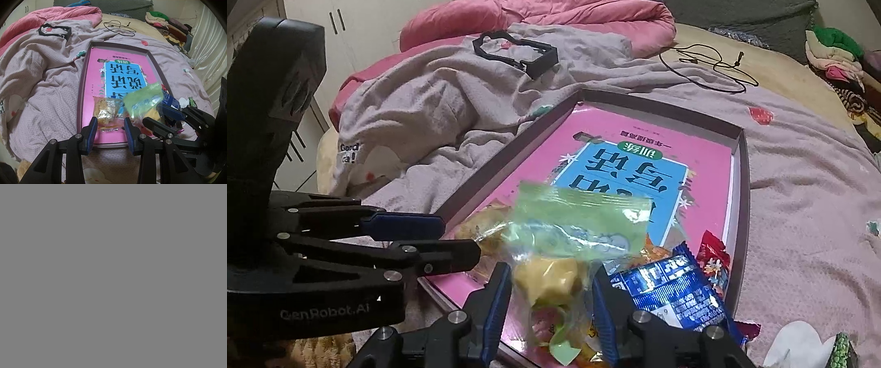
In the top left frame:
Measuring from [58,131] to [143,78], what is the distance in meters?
0.25

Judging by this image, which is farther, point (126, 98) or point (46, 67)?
point (46, 67)

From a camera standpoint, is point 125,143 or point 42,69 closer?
point 125,143

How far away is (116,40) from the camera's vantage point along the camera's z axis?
1.164 feet

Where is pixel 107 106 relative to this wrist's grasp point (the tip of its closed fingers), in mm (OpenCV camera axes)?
(-8, -18, 19)

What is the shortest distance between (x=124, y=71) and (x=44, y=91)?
225 millimetres

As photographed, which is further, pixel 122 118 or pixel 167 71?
pixel 167 71

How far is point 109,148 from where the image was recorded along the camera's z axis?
0.14m

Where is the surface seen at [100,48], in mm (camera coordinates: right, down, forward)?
(-37, -167, 270)

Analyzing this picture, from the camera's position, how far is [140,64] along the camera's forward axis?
0.893ft

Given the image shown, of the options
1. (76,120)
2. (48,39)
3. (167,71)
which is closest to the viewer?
(76,120)

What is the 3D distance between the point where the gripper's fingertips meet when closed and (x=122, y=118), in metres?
0.02

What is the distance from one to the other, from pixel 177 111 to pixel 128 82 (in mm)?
141

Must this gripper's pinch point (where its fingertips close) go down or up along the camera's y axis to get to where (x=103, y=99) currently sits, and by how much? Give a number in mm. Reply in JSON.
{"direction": "up", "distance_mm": 30}

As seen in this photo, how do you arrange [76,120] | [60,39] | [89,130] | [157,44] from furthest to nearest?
1. [157,44]
2. [60,39]
3. [76,120]
4. [89,130]

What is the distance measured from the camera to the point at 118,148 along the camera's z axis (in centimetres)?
14.0

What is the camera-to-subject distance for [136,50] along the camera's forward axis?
294mm

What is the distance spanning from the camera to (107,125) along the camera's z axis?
0.469 ft

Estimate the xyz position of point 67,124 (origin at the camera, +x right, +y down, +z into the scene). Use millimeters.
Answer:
(-86, 53, 149)

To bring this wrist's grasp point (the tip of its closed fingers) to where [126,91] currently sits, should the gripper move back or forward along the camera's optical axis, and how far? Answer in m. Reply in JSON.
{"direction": "forward", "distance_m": 0.076}

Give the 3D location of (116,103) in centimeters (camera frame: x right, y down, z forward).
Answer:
(0.9, 1.1, 15.8)

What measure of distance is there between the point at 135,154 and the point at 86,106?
0.13m

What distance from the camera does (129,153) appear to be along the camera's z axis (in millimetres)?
137

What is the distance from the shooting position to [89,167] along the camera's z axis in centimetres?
11.8

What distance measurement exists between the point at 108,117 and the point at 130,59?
0.723 ft

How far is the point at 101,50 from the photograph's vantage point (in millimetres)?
267

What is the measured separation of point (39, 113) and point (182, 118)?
28.4 centimetres
